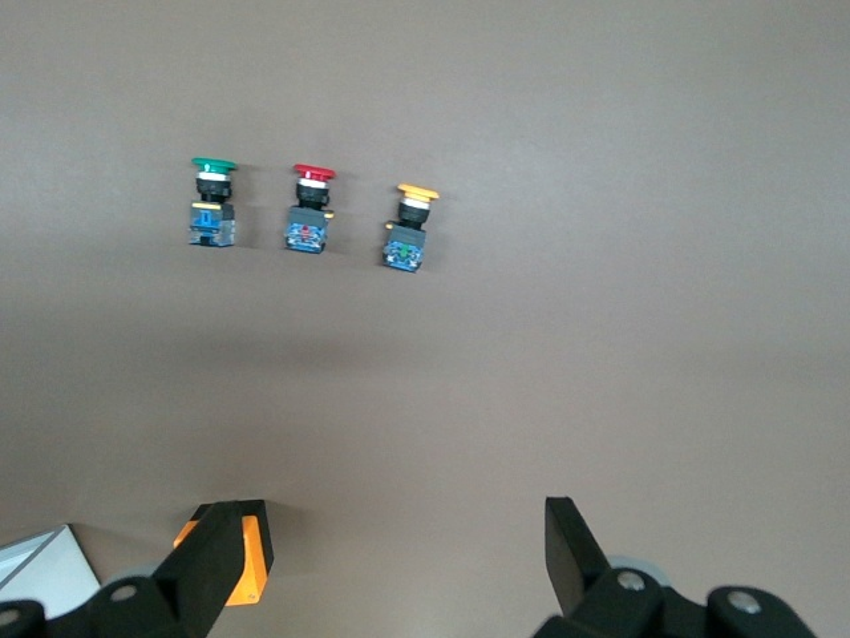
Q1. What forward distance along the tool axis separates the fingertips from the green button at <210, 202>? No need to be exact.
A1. ~31 centimetres.

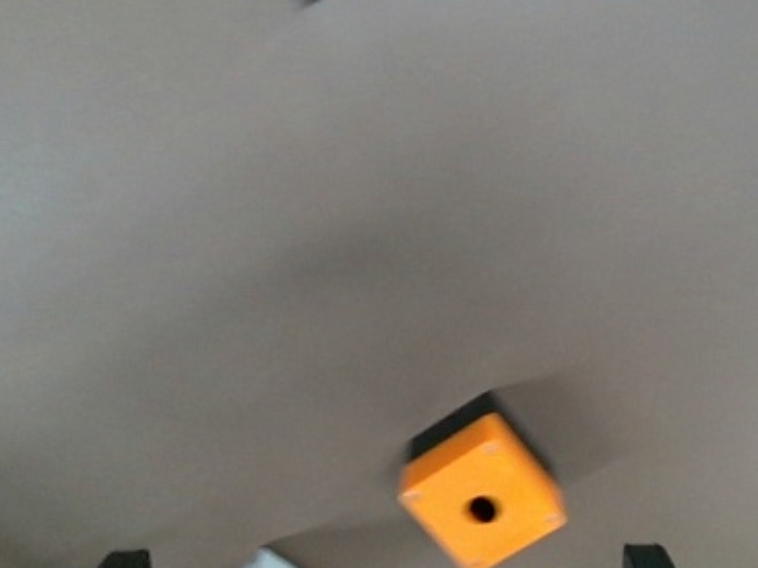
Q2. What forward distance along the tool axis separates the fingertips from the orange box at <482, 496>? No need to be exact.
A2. ~34 centimetres.

